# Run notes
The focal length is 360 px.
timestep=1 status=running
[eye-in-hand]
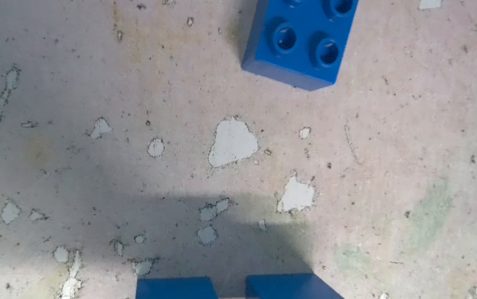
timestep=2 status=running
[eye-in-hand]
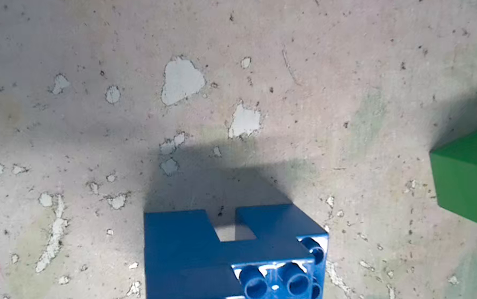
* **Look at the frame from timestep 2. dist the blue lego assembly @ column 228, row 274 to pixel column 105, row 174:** 7.7cm
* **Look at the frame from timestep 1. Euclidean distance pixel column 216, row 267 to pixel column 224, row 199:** 2.7cm
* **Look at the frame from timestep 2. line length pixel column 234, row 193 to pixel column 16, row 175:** 10.4cm
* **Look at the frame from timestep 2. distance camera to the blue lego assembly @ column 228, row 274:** 12.6cm
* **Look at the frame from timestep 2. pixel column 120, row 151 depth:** 16.4cm
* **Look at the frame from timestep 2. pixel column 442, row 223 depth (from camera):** 21.9cm
